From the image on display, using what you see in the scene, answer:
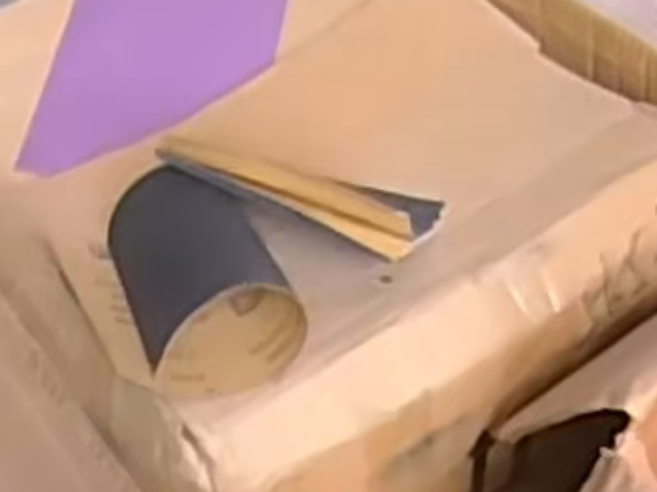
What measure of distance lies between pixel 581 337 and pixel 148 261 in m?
0.231

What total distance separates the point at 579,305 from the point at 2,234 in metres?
0.306

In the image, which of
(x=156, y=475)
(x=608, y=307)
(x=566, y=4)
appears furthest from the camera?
(x=566, y=4)

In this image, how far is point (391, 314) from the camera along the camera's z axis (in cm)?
69.5

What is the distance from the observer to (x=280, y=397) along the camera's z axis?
652 millimetres

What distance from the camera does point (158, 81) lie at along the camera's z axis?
0.872 meters

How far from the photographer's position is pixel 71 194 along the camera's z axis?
78.7 cm

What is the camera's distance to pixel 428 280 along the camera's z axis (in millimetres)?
715

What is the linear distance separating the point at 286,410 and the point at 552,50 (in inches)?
13.80

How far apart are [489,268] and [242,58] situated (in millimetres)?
260

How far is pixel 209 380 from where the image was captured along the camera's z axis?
0.643 metres

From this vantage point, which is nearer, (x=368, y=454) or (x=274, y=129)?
(x=368, y=454)

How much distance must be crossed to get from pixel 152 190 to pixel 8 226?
0.080 m

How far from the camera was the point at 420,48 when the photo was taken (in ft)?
2.910

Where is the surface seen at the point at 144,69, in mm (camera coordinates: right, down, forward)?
(-118, -114, 879)

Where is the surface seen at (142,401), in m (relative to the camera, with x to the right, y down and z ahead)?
(-0.088, 0.073, 0.648)

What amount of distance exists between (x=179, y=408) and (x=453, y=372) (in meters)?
0.144

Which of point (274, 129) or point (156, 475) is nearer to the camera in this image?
point (156, 475)

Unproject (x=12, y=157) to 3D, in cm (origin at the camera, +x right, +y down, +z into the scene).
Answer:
(-19.0, -5.3, 81.3)

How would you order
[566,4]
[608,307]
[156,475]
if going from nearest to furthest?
[156,475] < [608,307] < [566,4]

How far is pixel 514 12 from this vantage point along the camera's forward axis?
0.905 m

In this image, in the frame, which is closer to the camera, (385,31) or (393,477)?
(393,477)

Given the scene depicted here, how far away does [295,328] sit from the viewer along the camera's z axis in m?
0.664
